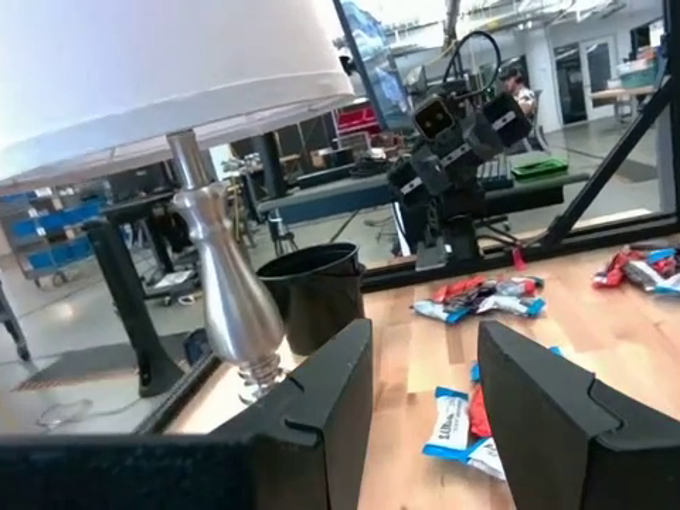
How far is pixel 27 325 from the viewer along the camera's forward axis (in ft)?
16.005

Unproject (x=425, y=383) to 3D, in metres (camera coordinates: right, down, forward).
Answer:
(0.090, 0.133, 0.470)

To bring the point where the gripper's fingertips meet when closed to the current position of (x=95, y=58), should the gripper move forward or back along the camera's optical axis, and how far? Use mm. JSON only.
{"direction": "forward", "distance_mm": 116}

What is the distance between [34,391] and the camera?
3.263 m

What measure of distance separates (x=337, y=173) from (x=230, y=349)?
3.441 feet

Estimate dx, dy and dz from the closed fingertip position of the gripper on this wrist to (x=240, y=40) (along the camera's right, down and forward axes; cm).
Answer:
(-7.2, -13.0, 13.4)

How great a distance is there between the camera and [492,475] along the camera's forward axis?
31.3 cm

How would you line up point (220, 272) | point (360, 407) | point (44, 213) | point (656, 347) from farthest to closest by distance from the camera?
1. point (44, 213)
2. point (656, 347)
3. point (220, 272)
4. point (360, 407)

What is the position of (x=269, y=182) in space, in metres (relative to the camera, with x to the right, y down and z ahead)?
(-0.179, -0.190, 1.224)

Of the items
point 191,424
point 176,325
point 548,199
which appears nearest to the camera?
point 191,424

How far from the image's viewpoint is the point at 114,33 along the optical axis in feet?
0.737

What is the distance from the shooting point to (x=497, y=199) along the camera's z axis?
1009mm

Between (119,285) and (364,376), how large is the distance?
114.99 inches

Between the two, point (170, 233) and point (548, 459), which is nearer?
point (548, 459)

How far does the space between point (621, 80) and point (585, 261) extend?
2780 mm

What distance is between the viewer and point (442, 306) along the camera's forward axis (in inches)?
24.16

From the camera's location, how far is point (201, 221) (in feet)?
1.148

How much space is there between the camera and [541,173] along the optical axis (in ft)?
3.444

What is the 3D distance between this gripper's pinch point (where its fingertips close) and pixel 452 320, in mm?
488

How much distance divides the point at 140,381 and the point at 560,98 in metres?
5.056

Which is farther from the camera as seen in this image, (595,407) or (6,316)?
(6,316)

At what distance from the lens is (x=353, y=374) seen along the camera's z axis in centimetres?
7.6

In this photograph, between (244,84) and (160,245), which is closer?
(244,84)

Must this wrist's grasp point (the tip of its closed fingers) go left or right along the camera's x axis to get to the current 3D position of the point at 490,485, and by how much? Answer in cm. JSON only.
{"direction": "right", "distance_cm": 8.8}

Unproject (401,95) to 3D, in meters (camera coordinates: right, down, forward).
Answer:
(0.195, -0.498, 1.425)

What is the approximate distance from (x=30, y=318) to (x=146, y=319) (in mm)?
3223

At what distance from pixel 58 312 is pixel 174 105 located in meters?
5.724
